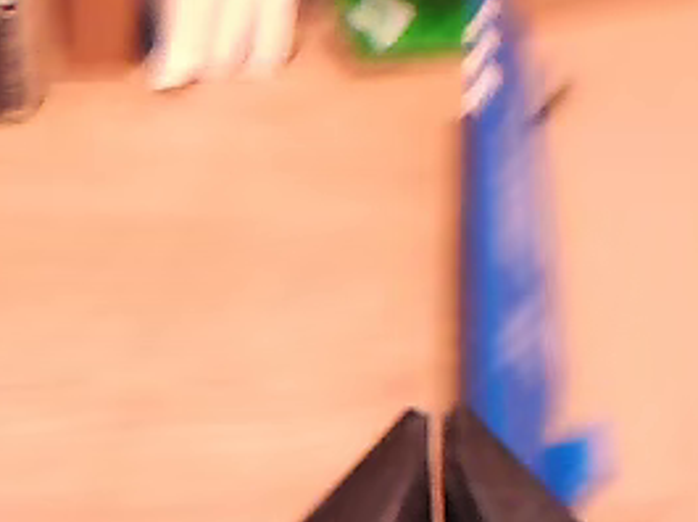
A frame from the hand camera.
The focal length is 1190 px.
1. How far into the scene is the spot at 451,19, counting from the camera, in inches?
21.5
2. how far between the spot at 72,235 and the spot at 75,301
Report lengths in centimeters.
3.8
